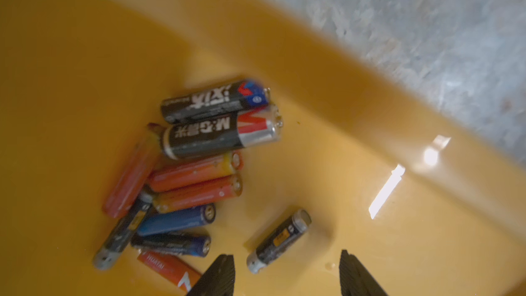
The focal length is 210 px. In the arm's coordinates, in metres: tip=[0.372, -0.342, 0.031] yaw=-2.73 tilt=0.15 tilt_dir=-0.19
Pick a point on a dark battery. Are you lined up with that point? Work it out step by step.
Dark battery: at (293, 228)
Spot straight below the gripper: (291, 244)
Error right in the picture ~ 0.002 m
Error up in the picture ~ 0.009 m
Picture right, in the arm's axes = (cos(yaw), sin(yaw)) = (cos(-2.73), sin(-2.73)) = (-0.916, -0.400)
Picture up, in the arm's axes = (-sin(yaw), cos(yaw)) = (0.400, -0.916)
Move = error right * picture right + error up * picture up = 0.002 * (-0.916, -0.400) + 0.009 * (0.400, -0.916) = (0.002, -0.009) m
New position = tip + move = (0.372, -0.342) + (0.002, -0.009) = (0.374, -0.351) m
Distance to move = sqrt(0.002**2 + (-0.009)**2) = 0.009 m
Lined up (within 0.02 m)? 0.009 < 0.02, so yes
